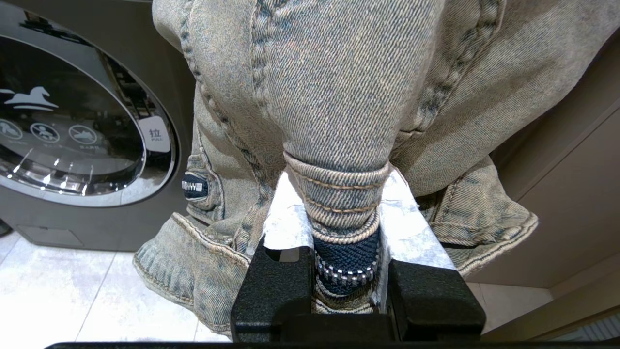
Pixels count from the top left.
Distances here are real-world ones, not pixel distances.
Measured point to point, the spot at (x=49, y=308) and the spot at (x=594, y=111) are 1481 millimeters apart.
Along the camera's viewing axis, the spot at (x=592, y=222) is 834 millimeters out.
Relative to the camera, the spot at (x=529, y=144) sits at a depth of 692 millimeters.
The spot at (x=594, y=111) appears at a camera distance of 591 millimeters.
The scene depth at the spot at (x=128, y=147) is 717 millimeters.
